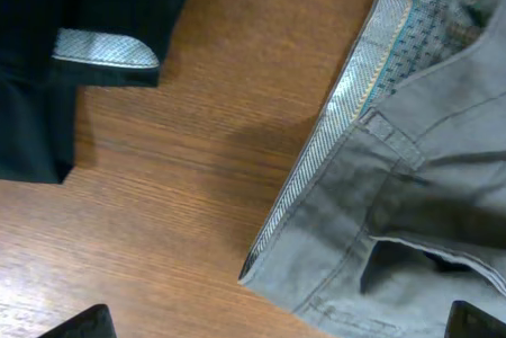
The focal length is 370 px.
Q: If a hand at the photo's centre reaches for the grey shorts located at <468, 202>, does it go left or right?
A: Right.
Q: If someone blew on the grey shorts located at <468, 202> from the side facing the middle of the photo, which way would it drift in the image, left or right?
A: Right.
